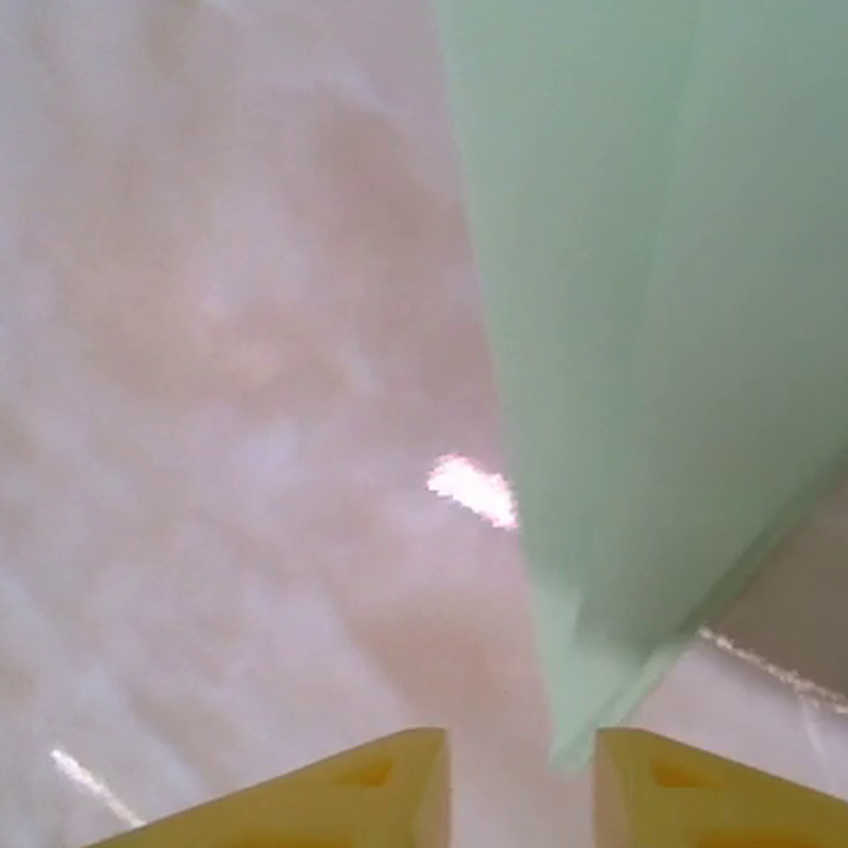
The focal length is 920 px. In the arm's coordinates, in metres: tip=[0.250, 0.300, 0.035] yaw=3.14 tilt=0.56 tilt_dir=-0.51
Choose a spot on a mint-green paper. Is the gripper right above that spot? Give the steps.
Mint-green paper: pixel (779, 103)
Spot straight below the gripper: (621, 671)
Error right in the picture ≈ 0.018 m
Error up in the picture ≈ 0.067 m
Picture right, in the arm's axes = (cos(yaw), sin(yaw)) = (cos(3.14), sin(3.14)) = (-1.000, 0.002)
Picture up, in the arm's axes = (-sin(yaw), cos(yaw)) = (-0.002, -1.000)
Move = error right × picture right + error up × picture up = 0.018 × (-1.000, 0.002) + 0.067 × (-0.002, -1.000) = (-0.018, -0.067) m
Goal = tip + move = (0.250, 0.300) + (-0.018, -0.067) = (0.232, 0.233) m
Distance to move = √((-0.018)² + (-0.067)²) = 0.069 m
Lined up (within 0.02 m)? 0.069 ≥ 0.02, so no
